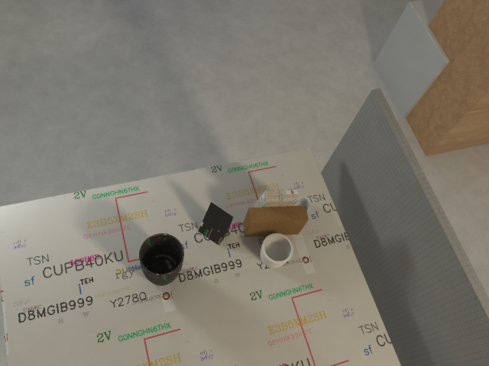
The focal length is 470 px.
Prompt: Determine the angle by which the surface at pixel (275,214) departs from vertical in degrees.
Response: 90°

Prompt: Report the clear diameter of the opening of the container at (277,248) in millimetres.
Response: 57 mm

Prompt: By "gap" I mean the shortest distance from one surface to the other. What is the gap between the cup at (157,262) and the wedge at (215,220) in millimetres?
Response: 87 mm

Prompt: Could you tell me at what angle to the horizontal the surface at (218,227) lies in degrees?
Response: 69°

